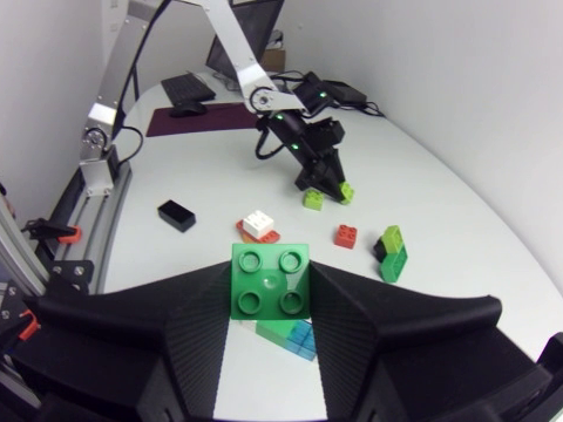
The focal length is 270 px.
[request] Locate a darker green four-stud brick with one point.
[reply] (271, 279)
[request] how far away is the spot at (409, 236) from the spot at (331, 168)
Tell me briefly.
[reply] Approximately 199 millimetres.
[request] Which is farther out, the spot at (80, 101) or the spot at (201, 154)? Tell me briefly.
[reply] Farther: the spot at (80, 101)
